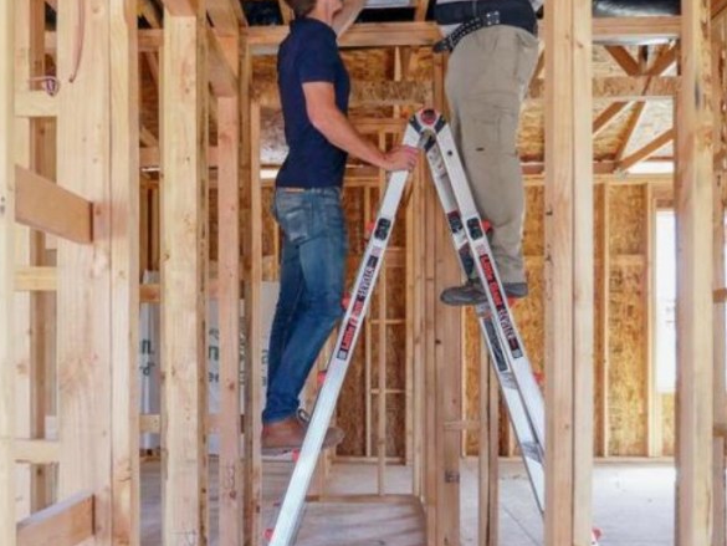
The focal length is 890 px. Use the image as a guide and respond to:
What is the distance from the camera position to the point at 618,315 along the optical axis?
8.36 m

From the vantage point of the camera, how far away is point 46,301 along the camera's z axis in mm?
3695

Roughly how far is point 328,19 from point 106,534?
6.72 ft

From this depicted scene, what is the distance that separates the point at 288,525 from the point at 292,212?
3.40 ft

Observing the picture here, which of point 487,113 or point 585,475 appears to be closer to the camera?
point 585,475

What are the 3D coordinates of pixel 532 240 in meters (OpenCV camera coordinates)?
(1.55, -0.30, 8.33)

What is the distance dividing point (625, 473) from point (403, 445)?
1.92 meters

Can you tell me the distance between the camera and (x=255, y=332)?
12.9ft

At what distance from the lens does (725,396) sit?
4243 millimetres

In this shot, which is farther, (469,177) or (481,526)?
(481,526)

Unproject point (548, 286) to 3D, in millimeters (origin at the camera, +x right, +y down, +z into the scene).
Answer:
(331, 25, 1627)

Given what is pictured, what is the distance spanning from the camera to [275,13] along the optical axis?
13.8ft

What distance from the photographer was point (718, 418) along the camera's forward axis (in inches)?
160

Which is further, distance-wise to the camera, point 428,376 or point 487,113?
point 428,376

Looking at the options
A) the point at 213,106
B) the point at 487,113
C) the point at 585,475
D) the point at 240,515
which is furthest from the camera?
the point at 213,106

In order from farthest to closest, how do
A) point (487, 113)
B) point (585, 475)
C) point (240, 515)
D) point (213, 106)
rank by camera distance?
point (213, 106) → point (240, 515) → point (487, 113) → point (585, 475)

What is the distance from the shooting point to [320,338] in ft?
9.92

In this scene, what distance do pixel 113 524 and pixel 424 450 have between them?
3.14 m

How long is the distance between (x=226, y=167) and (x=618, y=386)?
221 inches

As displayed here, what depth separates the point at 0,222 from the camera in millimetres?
1299

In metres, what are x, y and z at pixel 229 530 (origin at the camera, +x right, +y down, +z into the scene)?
(-0.58, 1.11, 3.80)

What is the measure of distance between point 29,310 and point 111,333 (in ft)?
4.83

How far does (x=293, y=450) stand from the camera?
313 cm
